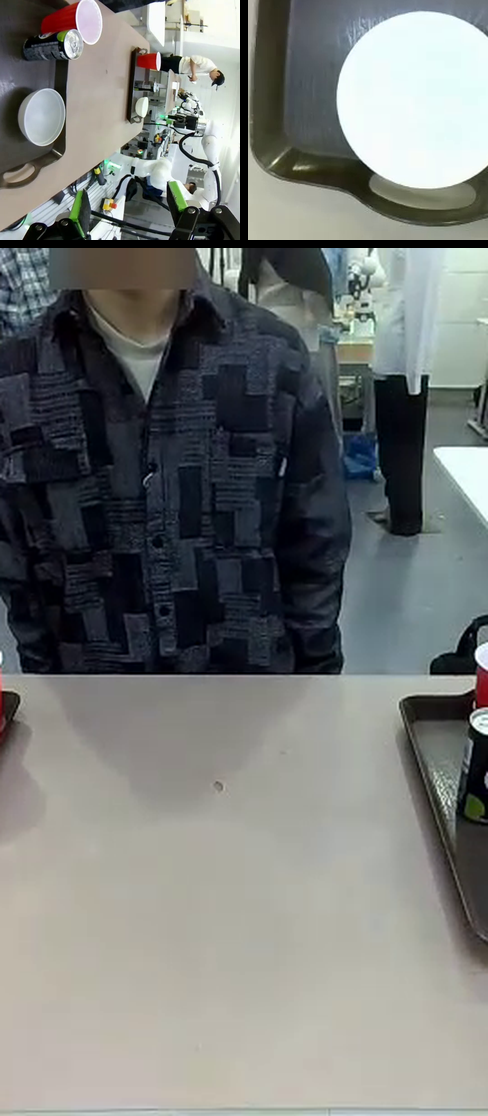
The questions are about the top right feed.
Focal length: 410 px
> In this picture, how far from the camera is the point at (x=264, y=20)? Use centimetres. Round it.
31cm
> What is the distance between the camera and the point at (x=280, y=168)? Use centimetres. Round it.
33cm
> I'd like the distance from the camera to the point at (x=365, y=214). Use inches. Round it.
14in
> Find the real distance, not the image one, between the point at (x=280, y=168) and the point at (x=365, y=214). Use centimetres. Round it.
8cm
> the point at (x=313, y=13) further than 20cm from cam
Yes
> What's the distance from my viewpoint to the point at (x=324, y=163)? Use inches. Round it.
13in
